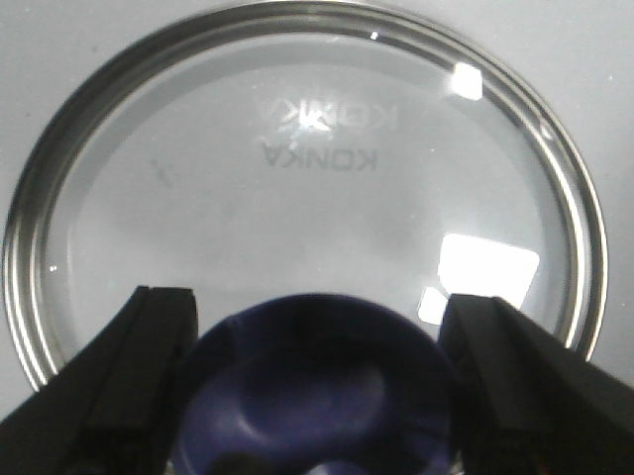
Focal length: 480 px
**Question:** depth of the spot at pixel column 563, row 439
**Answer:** 7.5cm

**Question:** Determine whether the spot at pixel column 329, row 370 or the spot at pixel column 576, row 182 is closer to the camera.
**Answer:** the spot at pixel column 329, row 370

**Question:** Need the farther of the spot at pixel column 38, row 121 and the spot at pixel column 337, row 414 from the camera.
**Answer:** the spot at pixel column 38, row 121

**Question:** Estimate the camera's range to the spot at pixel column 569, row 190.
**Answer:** 14.5cm

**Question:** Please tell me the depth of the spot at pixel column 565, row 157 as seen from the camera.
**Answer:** 14.1cm

